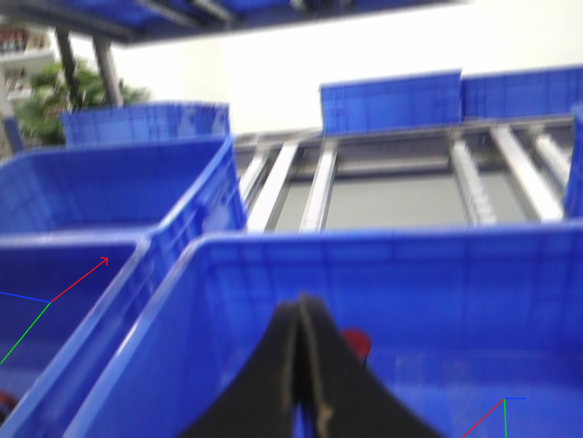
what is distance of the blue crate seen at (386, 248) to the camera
44.8 centimeters

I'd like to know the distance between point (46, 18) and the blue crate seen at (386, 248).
154.0 centimeters

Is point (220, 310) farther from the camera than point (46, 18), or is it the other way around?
Point (46, 18)

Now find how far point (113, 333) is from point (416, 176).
80.0 centimeters

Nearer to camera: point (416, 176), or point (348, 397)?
Point (348, 397)

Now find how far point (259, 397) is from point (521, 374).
47.7 centimeters

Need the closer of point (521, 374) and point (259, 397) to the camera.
Point (259, 397)

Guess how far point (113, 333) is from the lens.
41.4 centimeters

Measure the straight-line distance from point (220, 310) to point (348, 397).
45.9 centimeters

